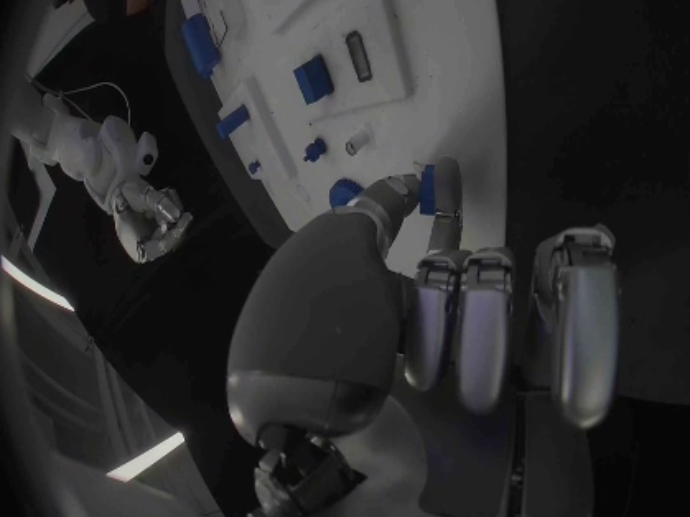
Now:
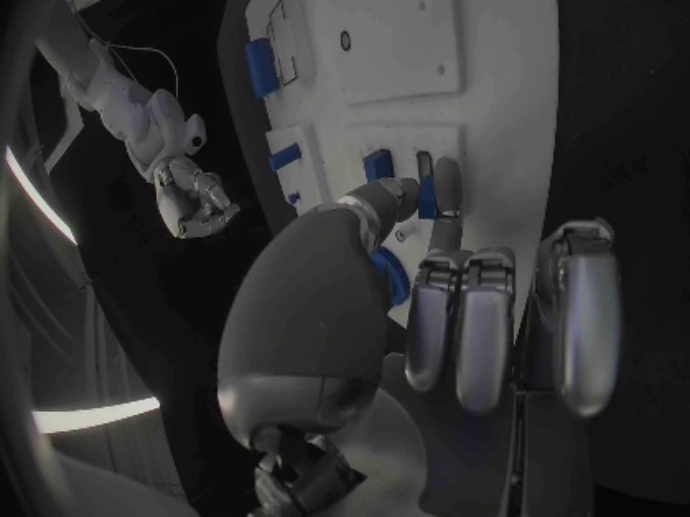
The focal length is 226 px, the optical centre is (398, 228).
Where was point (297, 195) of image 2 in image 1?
[256, 162]
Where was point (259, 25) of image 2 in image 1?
[192, 3]
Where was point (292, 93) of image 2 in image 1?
[231, 54]
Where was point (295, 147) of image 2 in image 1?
[242, 108]
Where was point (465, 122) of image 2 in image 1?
out of view
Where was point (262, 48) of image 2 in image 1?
[198, 24]
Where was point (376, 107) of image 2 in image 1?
[302, 19]
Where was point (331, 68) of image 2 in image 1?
[258, 5]
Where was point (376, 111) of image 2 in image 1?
[303, 22]
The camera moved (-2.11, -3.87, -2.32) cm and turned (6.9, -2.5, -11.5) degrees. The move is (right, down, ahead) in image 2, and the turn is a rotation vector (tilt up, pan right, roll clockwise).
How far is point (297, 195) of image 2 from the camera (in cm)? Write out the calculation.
In image 1: (256, 162)
Lens distortion: too large to triangulate
Depth ~ 31.7 cm
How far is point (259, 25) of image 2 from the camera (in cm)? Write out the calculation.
In image 1: (192, 3)
Lens distortion: too large to triangulate
Depth ~ 23.2 cm
